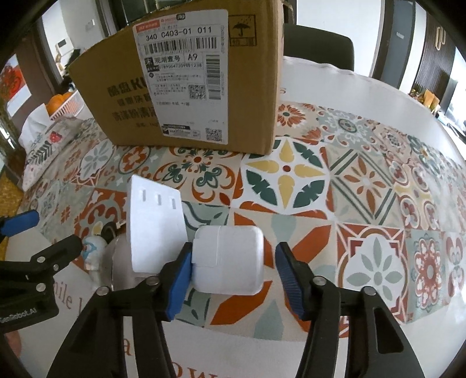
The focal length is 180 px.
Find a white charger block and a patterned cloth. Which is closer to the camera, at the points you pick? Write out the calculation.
White charger block: pixel (227, 253), depth ≈ 10.4 cm
Patterned cloth: pixel (366, 203), depth ≈ 14.3 cm
Comparison: 10.4 < 14.3
Answer: white charger block
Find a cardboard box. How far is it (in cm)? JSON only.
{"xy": [107, 75], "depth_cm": 10.8}
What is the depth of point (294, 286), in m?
0.080
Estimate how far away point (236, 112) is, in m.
0.137
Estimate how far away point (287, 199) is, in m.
0.153
